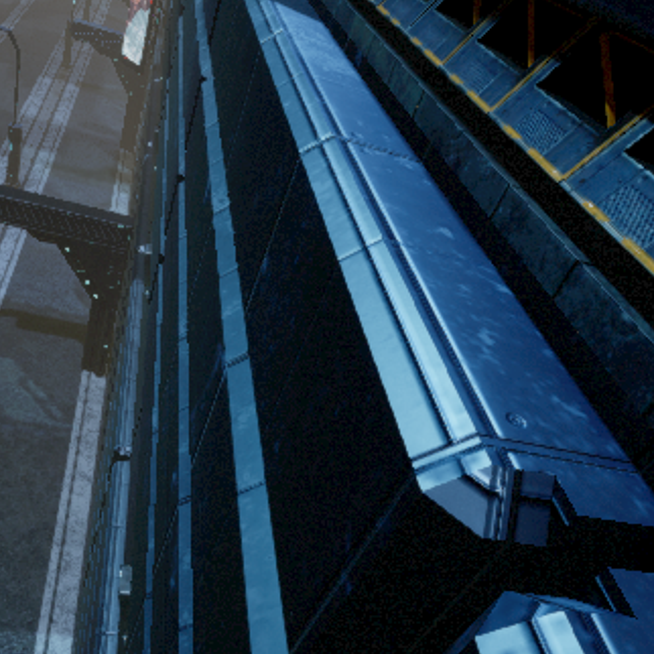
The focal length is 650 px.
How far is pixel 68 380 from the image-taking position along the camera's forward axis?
18.1m

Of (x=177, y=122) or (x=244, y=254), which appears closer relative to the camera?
(x=244, y=254)

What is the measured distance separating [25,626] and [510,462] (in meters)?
13.6

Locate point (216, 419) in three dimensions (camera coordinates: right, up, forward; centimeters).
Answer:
(-50, -41, 281)

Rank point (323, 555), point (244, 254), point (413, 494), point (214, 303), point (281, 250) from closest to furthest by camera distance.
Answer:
point (413, 494) < point (323, 555) < point (281, 250) < point (244, 254) < point (214, 303)

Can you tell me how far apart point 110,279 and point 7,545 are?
731 cm

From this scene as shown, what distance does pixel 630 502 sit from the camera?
1.18 metres

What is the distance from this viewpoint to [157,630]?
3142mm

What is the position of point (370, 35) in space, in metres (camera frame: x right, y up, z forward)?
(0.17, 1.32, 3.34)

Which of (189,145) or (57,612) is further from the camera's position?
(57,612)

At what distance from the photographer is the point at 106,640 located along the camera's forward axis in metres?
6.38

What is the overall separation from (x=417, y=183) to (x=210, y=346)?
4.81 feet

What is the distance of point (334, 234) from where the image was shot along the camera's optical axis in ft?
6.20

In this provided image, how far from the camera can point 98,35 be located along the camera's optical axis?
30.2 meters

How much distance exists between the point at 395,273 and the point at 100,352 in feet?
58.7

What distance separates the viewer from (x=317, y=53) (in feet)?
11.2

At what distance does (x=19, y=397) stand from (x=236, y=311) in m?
15.9

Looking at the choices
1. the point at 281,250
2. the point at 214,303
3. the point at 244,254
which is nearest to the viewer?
the point at 281,250

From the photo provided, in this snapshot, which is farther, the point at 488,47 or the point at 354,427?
the point at 488,47

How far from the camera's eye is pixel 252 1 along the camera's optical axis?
14.3ft

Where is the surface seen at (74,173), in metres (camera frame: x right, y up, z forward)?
(-11.35, 6.68, 29.08)

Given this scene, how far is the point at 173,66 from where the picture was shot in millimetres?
11358

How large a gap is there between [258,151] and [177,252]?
2.66 meters
